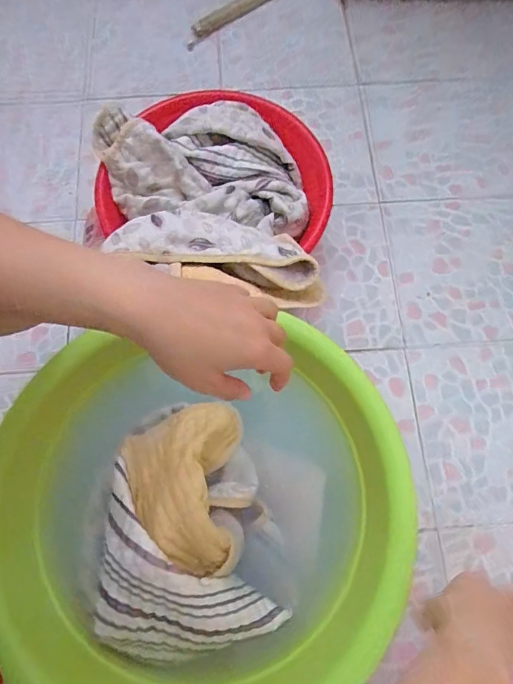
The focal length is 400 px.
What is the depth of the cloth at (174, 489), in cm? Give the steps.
Opposite edges: (199, 402), (200, 577)
Real size ≈ 21.3 cm
Size in the image = √((200 - 199)² + (577 - 402)²) = 175 px
Distance from the camera = focal length × real size / size in the image = 400 × 21.3 / 175 = 48.7 cm
